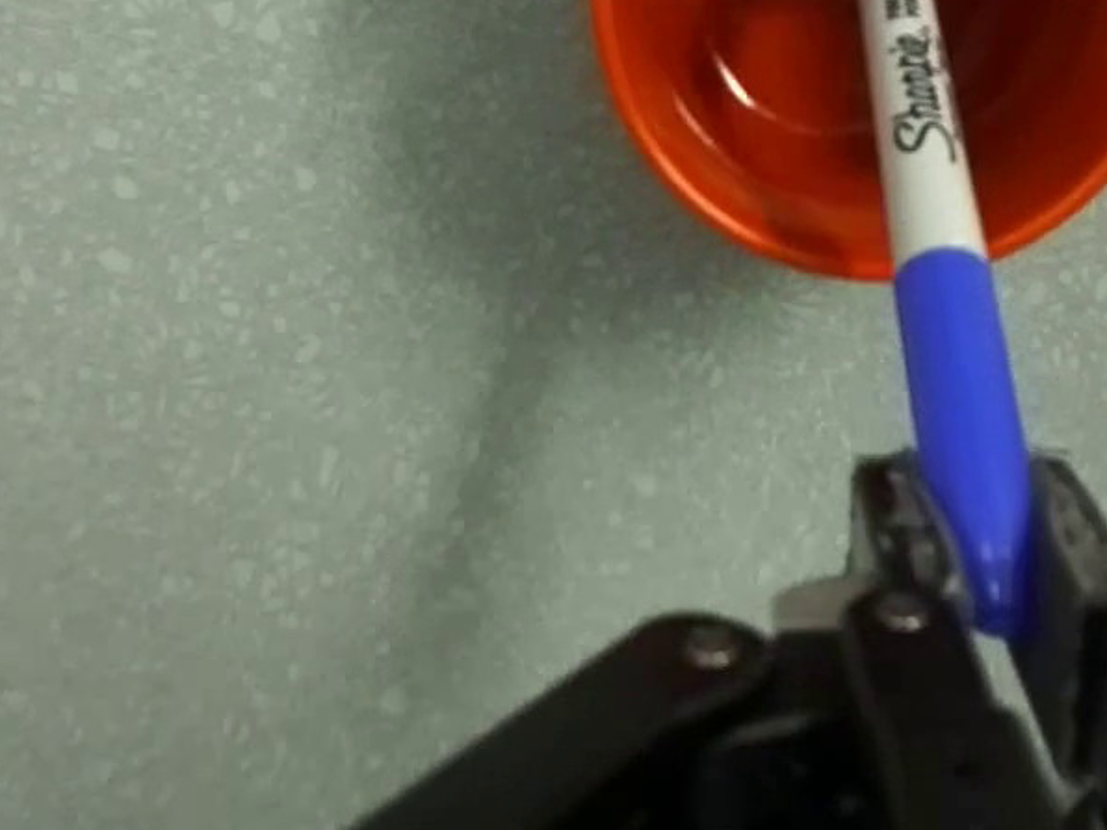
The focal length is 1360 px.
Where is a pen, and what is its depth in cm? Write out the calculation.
Position in the image: (946, 299)
Endpoints: (895, 268), (984, 250)
Apparent span = sqrt((984 - 895)**2 + (268 - 250)**2) = 91 px
Physical span ~ 1.2 cm
Distance from the camera = focal length * physical span / apparent span = 1360 * 1.2 / 91 = 17.9 cm
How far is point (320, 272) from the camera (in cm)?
30.2
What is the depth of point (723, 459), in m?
0.314
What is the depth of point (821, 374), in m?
0.308
